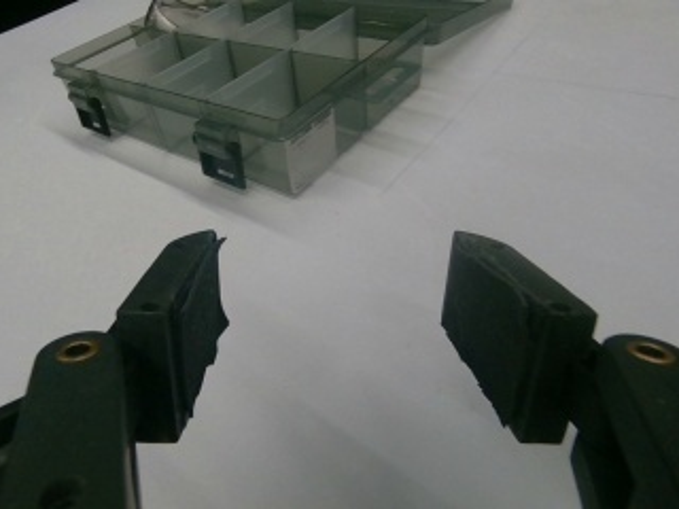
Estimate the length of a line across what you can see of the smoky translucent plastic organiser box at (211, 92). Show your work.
Real size ~ 19.3 cm
Edge pixels: (67, 86), (398, 102)
Size in the image = sqrt((398 - 67)**2 + (102 - 86)**2) = 331 px
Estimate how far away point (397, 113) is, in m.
0.26
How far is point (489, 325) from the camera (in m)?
0.09
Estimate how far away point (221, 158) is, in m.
0.21
